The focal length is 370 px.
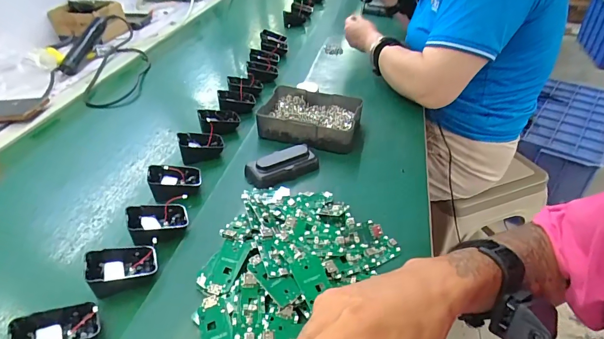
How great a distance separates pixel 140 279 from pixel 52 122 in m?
0.502

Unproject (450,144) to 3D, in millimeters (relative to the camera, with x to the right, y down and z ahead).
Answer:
(321, -55, 798)

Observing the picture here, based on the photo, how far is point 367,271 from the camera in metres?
0.413

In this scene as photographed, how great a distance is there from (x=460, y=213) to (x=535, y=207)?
0.231 m

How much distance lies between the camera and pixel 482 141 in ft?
2.603

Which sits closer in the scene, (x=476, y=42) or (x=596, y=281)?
(x=596, y=281)

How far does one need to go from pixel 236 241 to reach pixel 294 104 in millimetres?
334

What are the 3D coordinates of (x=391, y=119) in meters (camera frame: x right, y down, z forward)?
(0.165, -0.093, 0.681)

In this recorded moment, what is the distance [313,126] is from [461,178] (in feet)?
1.446

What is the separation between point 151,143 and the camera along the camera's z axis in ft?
2.066

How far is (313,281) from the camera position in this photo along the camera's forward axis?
379 millimetres

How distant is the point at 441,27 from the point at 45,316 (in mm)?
695

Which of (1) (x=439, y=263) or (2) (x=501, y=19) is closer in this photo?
(1) (x=439, y=263)

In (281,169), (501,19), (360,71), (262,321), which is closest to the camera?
(262,321)

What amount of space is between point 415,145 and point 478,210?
1.297 feet

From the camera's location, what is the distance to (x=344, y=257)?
16.34 inches

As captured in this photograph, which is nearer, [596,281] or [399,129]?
[596,281]

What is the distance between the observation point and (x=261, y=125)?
0.608m

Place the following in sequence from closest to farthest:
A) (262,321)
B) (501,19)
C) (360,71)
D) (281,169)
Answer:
(262,321) < (281,169) < (501,19) < (360,71)

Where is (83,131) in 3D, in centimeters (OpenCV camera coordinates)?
(-42.3, -7.3, 71.4)

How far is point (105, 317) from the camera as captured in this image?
380 millimetres

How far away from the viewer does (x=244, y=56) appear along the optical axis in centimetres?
116.6

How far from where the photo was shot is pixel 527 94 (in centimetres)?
74.6
